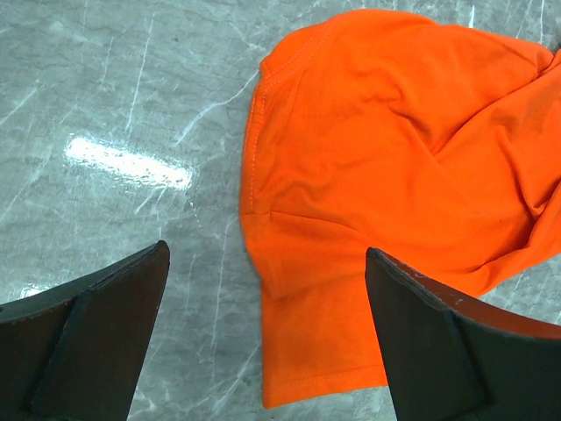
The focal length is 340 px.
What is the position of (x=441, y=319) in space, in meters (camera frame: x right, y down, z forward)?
(0.038, 0.025, 0.080)

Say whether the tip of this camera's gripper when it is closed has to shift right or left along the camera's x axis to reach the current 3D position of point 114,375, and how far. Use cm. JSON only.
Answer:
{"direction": "left", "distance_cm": 4.4}

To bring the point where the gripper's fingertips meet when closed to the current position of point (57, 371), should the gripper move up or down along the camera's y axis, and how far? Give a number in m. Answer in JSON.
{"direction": "down", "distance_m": 0.018}

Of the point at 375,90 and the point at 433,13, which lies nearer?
the point at 375,90

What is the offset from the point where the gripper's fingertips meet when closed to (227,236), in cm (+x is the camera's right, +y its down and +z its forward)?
(-3.4, 0.0, 11.3)

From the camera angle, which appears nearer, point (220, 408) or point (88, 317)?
point (88, 317)

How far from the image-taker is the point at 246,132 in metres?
0.259

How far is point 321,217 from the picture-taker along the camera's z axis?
0.911 ft

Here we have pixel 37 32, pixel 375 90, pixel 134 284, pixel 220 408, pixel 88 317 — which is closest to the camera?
pixel 88 317

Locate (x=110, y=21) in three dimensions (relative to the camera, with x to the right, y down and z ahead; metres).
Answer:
(-0.119, -0.134, 0.238)

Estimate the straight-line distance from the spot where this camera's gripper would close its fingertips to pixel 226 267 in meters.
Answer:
0.120

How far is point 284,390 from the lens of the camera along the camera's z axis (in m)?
0.270

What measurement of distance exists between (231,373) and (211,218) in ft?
0.392

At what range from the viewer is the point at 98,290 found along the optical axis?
9.4cm

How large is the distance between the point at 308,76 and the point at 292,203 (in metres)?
0.100

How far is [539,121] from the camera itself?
0.353m

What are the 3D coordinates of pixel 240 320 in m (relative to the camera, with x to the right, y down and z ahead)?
(-0.030, 0.083, 0.265)

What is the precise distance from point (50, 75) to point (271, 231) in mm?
185

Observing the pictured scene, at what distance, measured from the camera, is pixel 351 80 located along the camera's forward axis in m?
0.282

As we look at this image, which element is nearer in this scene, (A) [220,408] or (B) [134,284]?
(B) [134,284]

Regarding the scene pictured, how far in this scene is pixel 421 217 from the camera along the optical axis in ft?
1.017

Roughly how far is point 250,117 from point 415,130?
151 millimetres

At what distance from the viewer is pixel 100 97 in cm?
23.5

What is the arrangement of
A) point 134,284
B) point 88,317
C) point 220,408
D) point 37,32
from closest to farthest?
point 88,317 → point 134,284 → point 37,32 → point 220,408

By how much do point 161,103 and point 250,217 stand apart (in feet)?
0.345

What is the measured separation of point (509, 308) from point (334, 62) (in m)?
0.305

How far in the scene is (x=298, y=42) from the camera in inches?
10.36
